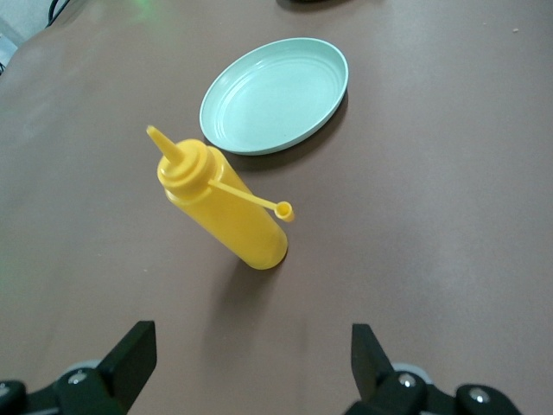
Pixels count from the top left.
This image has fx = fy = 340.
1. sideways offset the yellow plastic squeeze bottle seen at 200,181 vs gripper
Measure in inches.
left: 1.5 inches
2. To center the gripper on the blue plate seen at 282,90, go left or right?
right
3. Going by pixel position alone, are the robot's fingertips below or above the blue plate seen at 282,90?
below
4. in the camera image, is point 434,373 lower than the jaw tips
yes
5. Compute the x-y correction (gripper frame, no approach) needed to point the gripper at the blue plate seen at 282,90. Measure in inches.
right: 0.8 inches / up: 7.2 inches
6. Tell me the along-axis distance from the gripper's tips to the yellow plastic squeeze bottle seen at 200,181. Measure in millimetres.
55 millimetres
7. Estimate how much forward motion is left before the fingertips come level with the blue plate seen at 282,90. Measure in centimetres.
30.3 centimetres
